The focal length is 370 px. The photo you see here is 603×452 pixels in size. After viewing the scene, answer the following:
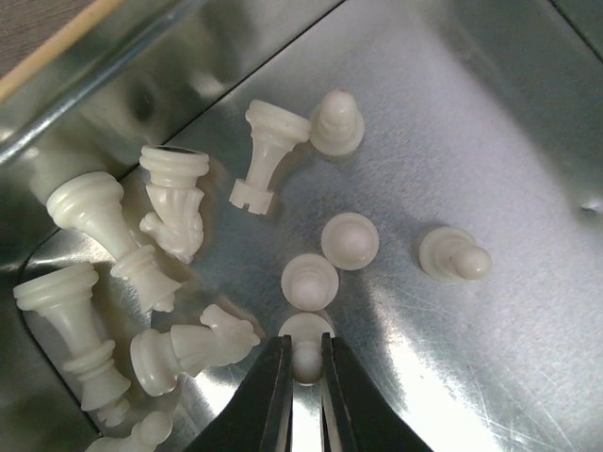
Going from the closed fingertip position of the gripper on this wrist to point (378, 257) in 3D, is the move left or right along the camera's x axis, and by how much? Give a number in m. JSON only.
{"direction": "right", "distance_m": 0.021}

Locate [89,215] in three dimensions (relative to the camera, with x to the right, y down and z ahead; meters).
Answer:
(-0.055, -0.003, 0.095)

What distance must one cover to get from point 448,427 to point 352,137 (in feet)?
0.282

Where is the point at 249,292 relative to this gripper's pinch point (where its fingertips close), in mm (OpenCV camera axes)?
(-16, -15, 12)

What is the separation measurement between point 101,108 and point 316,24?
0.215ft

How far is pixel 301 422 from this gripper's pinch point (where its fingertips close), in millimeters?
25

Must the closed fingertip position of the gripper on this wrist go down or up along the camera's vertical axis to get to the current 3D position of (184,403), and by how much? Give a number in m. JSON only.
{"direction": "down", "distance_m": 0.019}

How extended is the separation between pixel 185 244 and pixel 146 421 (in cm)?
5.0

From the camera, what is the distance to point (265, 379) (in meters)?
0.070

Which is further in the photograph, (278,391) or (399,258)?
(399,258)

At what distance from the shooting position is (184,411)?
0.358 feet

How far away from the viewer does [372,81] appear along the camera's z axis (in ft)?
0.347

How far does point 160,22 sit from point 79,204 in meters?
0.052

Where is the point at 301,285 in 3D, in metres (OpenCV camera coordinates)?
(0.000, 0.017, 0.102)

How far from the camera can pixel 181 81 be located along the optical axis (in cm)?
8.8

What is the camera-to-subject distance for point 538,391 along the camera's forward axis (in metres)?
0.102

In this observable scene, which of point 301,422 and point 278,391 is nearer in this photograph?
point 278,391

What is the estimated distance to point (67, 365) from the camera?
97mm

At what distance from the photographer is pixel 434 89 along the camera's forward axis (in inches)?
4.13

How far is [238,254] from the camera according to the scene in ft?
0.354

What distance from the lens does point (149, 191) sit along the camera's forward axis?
0.097 metres

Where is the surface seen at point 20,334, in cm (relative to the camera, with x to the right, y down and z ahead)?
(-8.3, 3.2, 10.8)
